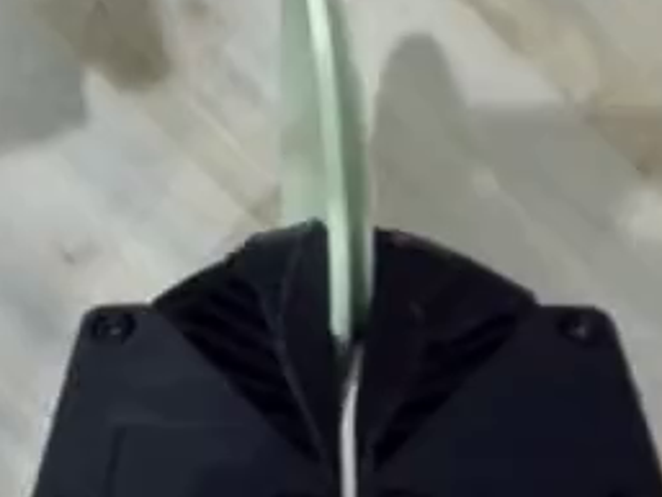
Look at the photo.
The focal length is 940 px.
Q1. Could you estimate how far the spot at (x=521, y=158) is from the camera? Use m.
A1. 0.43m

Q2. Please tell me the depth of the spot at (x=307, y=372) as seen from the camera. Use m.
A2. 0.14m

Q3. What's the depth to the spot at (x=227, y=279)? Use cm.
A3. 17cm

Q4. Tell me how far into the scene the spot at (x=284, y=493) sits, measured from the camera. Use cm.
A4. 12cm

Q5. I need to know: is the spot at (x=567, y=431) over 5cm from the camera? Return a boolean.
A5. true

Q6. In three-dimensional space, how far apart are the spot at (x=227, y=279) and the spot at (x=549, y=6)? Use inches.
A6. 12in

